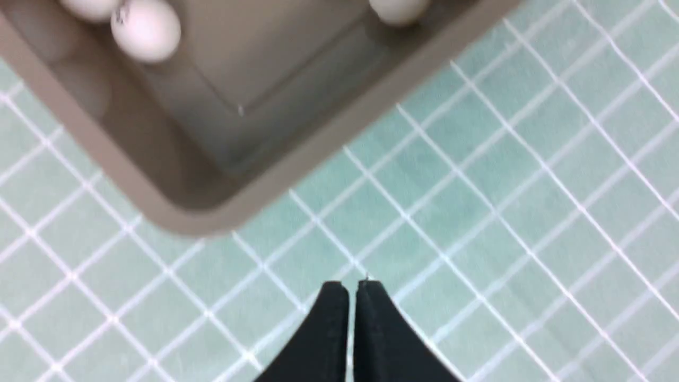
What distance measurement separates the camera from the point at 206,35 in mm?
328

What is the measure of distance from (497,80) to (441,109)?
44mm

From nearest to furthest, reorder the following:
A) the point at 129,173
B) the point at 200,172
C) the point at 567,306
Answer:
the point at 129,173 < the point at 200,172 < the point at 567,306

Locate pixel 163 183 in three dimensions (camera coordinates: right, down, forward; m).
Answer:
(-0.088, -0.007, 0.238)

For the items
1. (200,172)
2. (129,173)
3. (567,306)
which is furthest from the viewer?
(567,306)

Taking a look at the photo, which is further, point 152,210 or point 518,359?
point 518,359

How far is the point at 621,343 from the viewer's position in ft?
1.068

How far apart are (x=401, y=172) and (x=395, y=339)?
0.244m

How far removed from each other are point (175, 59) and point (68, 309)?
0.179 metres

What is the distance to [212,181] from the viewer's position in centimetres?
30.6

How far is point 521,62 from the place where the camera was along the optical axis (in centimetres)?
33.2

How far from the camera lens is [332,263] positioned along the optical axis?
0.320m

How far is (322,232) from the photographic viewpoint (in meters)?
0.321

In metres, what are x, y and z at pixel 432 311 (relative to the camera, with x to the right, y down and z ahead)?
(0.061, 0.076, 0.321)

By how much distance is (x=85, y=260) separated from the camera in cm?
31.4

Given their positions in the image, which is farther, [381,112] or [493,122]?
[493,122]

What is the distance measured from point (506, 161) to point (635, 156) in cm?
8.9

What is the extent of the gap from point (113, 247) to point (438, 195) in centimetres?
21.9

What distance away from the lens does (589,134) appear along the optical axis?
330 millimetres

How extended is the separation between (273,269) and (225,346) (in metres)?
0.059

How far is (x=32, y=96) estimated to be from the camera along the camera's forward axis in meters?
0.320

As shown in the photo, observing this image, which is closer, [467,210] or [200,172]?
[200,172]

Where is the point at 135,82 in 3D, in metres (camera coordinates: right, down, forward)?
(-0.137, -0.077, 0.321)
